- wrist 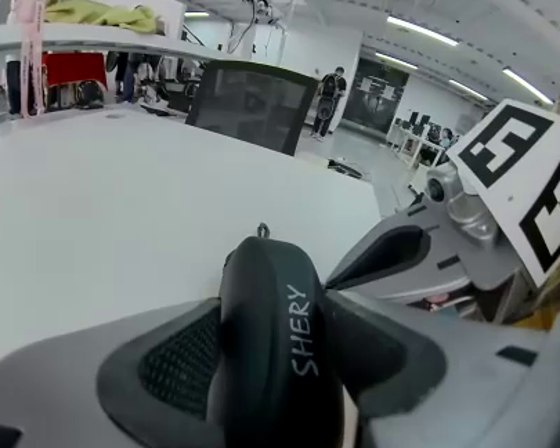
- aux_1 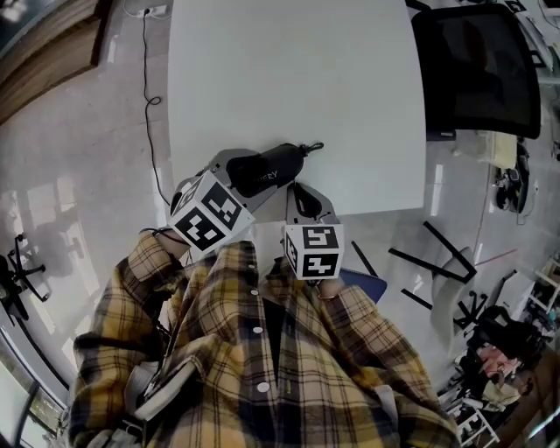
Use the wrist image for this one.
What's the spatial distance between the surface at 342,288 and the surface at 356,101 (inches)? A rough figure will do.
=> 218 inches
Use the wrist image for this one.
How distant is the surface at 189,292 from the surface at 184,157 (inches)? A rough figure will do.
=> 11 inches
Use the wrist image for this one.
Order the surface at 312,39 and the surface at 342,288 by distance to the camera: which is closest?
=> the surface at 342,288
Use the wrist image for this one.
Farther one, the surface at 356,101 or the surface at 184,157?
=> the surface at 356,101
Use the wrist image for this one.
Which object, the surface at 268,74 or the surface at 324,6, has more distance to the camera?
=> the surface at 324,6
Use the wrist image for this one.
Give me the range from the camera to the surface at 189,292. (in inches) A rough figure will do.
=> 6 inches
